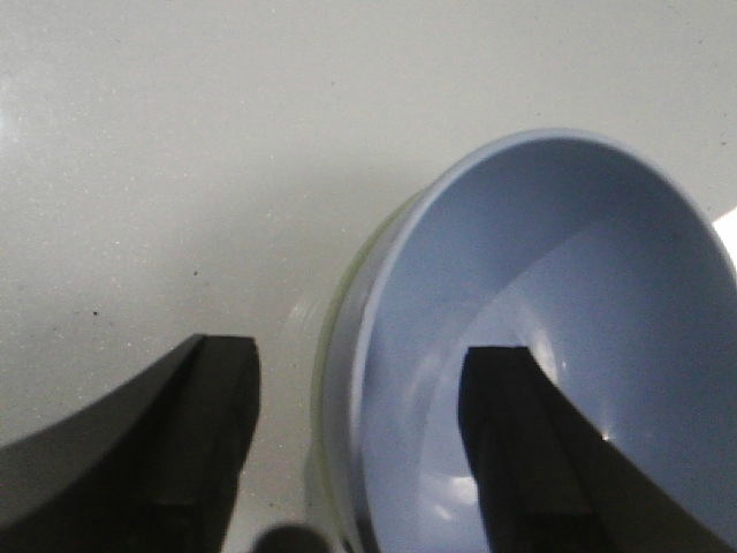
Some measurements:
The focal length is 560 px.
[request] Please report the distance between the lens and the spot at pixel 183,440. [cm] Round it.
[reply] The camera is 8 cm from the spot at pixel 183,440.
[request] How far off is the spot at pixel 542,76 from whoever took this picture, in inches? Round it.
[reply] Somewhere near 9 in.
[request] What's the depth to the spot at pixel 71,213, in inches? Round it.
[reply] Maybe 7 in.
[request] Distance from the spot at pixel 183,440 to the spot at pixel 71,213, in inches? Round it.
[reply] About 5 in apart.
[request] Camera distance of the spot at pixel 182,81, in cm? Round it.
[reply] Close to 20 cm.
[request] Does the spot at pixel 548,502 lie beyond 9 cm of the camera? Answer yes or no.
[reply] No
